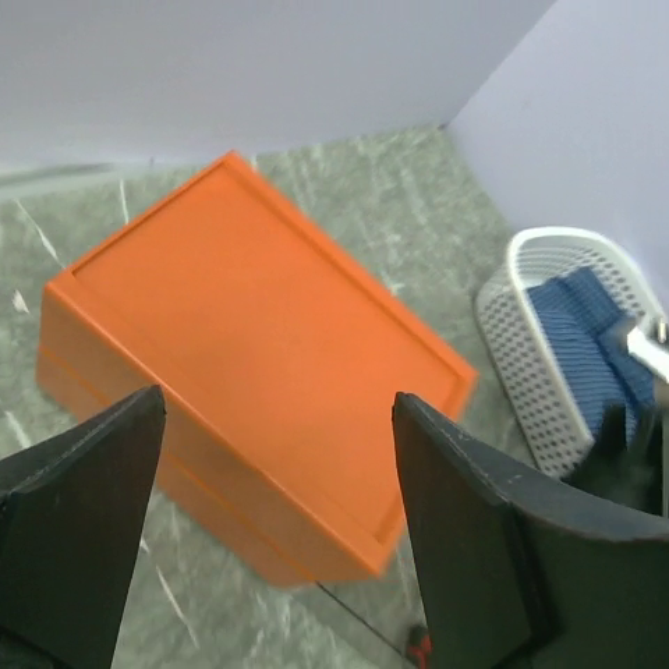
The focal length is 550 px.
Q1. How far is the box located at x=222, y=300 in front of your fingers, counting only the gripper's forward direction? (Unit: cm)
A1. 13.7

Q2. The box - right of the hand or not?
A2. no

